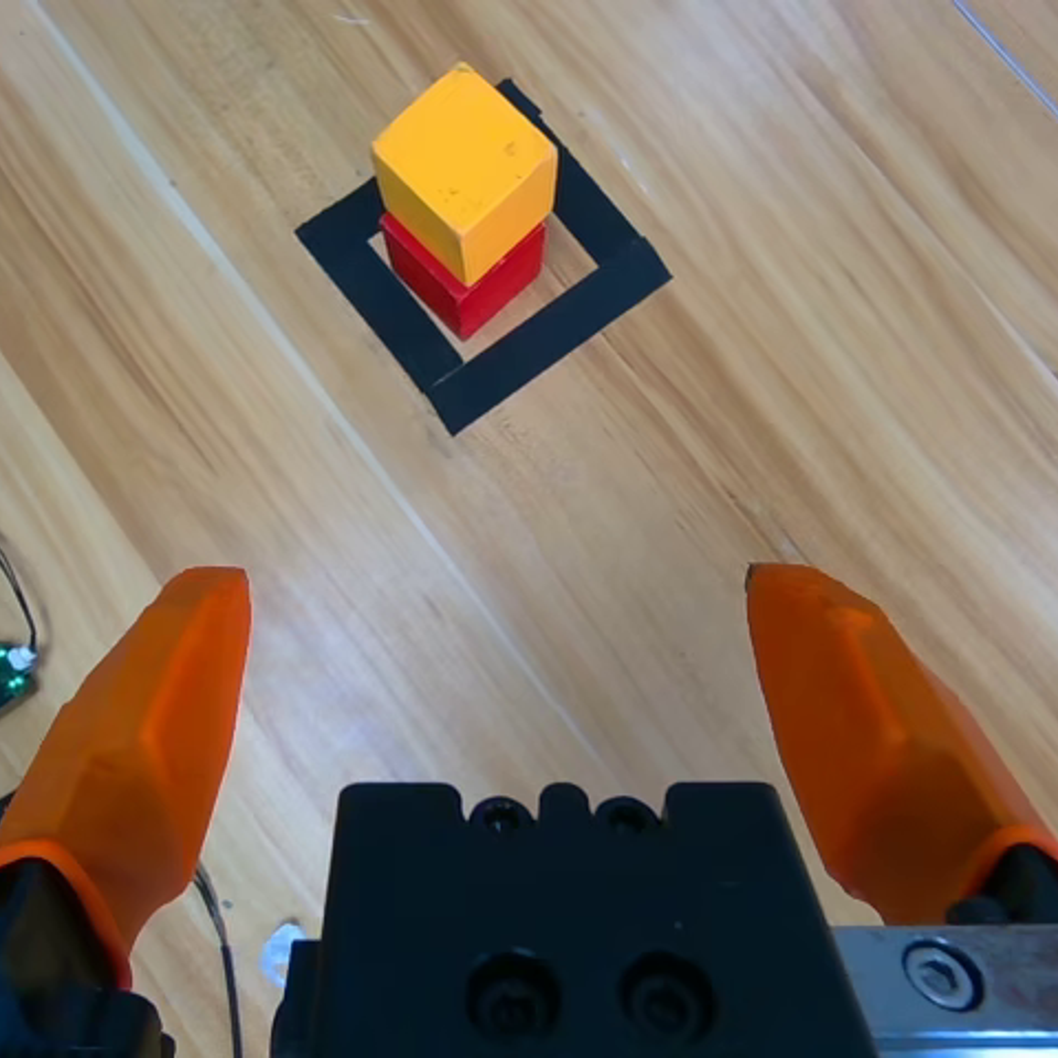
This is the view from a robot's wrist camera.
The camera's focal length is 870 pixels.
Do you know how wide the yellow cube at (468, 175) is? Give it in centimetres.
Approx. 5 centimetres
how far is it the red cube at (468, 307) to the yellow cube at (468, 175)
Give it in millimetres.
Approx. 56 millimetres
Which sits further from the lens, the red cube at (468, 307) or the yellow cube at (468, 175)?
The red cube
